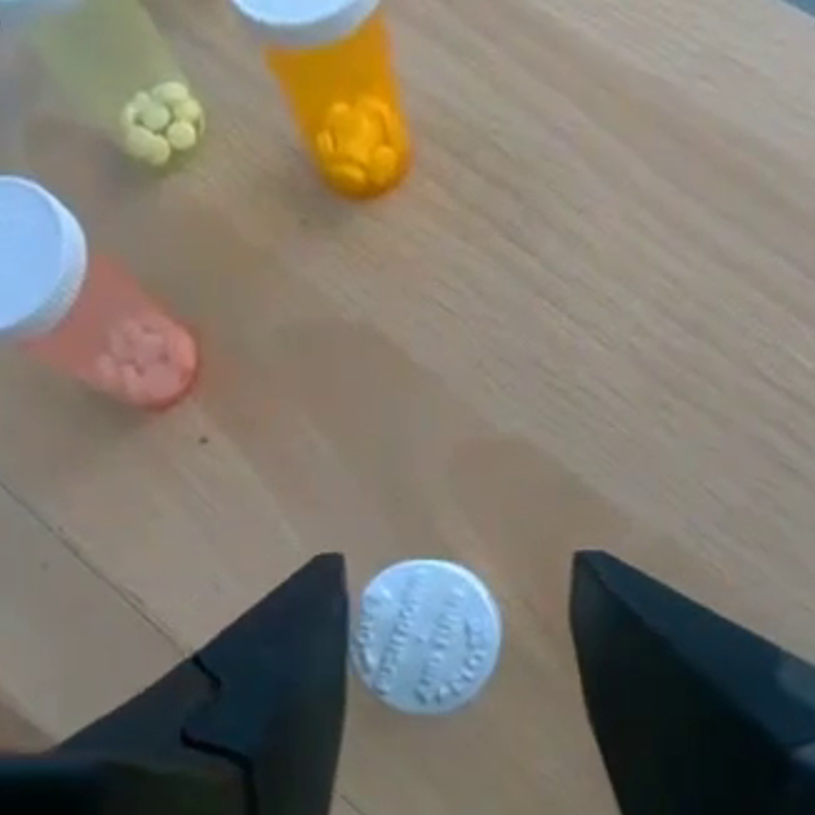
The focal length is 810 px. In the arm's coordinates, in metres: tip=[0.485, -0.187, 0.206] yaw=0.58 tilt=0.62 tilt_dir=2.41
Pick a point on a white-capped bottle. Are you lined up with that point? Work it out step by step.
White-capped bottle: pixel (426, 636)
Where the gripper would land if it went straight down: (473, 583)
Offset right in the picture ≈ -0.006 m
Offset up in the picture ≈ -0.007 m
Picture right, in the arm's axes = (cos(yaw), sin(yaw)) = (cos(0.58), sin(0.58)) = (0.836, 0.548)
Picture up, in the arm's axes = (-sin(yaw), cos(yaw)) = (-0.548, 0.836)
Move = offset right * picture right + offset up * picture up = -0.006 * (0.836, 0.548) + (-0.007) * (-0.548, 0.836) = (-0.001, -0.009) m
Target = tip + move = (0.485, -0.187) + (-0.001, -0.009) = (0.484, -0.196) m
Distance to move = sqrt((-0.001)^2 + (-0.009)^2) = 0.009 m
Lined up (within 0.02 m)? 0.009 < 0.02, so yes
